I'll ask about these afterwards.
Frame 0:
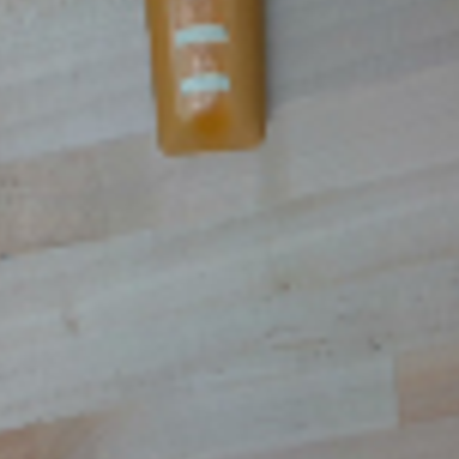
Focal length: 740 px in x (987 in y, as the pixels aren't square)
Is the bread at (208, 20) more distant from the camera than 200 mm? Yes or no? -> Yes.
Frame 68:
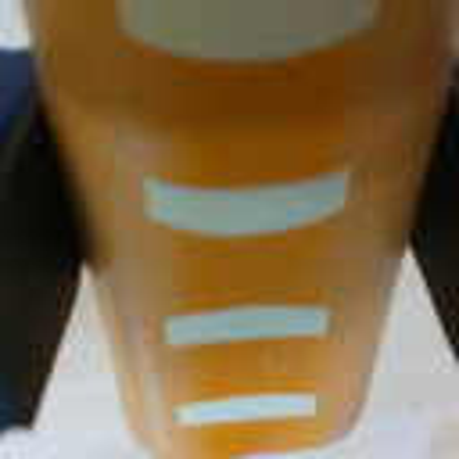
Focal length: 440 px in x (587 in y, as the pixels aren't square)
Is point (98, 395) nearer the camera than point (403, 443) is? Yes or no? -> Yes.
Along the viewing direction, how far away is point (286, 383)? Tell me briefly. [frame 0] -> The camera is separated from point (286, 383) by 389 mm.
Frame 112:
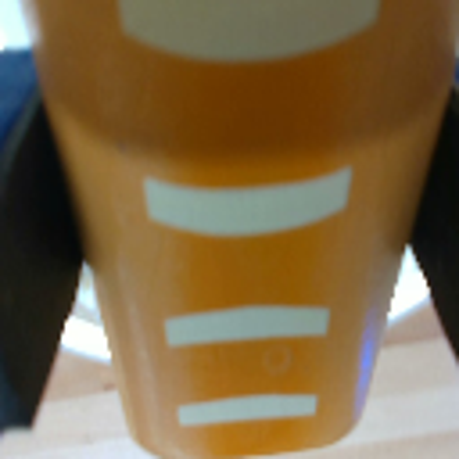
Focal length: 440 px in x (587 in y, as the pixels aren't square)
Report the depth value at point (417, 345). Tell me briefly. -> Looking through the camera, point (417, 345) is about 230 mm away.
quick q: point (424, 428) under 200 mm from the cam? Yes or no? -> No.
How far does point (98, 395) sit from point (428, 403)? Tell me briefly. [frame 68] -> The distance from point (428, 403) to point (98, 395) is 130 mm.
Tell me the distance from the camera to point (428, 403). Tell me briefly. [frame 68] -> Point (428, 403) is at a depth of 181 mm.
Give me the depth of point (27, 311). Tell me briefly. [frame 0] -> Looking through the camera, point (27, 311) is about 378 mm away.
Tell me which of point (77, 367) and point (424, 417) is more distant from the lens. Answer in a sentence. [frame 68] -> When point (77, 367) and point (424, 417) are compared by camera distance, the farther is point (424, 417).
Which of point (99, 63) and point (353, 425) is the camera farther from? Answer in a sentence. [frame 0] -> Between point (99, 63) and point (353, 425), the object deeper in the scene is point (353, 425).
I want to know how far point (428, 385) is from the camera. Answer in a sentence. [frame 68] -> From the look of it, point (428, 385) is 174 mm from the camera.
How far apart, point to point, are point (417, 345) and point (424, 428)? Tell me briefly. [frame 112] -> Point (417, 345) and point (424, 428) are 56 mm apart.
